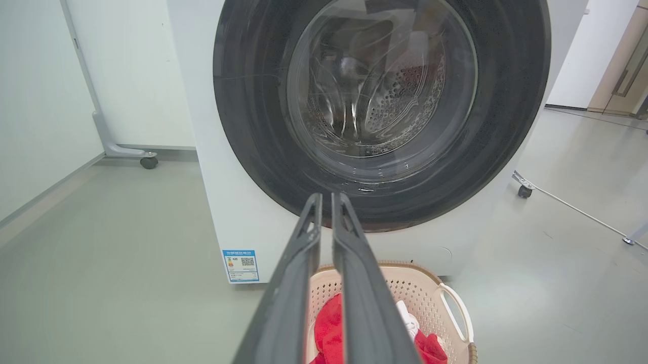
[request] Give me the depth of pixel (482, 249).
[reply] The depth is 32.0 inches.
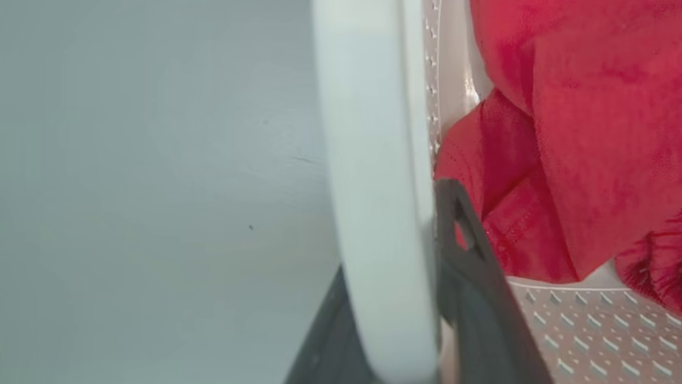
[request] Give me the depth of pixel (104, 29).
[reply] The depth is 9.8 inches.
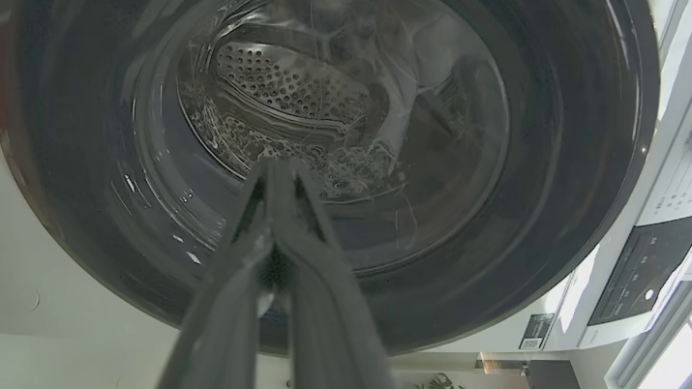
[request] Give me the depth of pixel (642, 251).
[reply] The depth is 19.5 inches.
